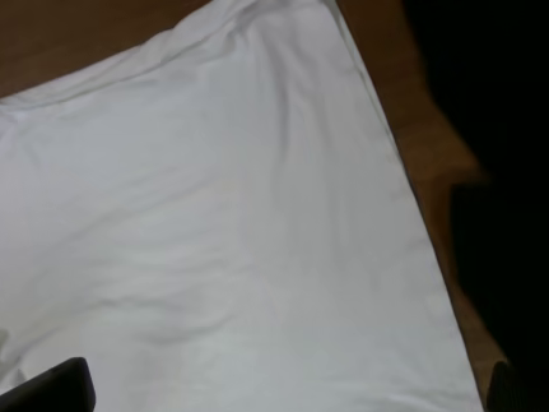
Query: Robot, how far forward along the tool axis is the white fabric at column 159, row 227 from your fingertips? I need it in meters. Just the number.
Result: 0.310
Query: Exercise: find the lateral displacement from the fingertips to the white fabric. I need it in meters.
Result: left 0.144
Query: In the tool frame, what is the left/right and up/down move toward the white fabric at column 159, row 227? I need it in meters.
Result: left 0.144 / down 0.103
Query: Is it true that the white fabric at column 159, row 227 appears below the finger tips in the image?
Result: no
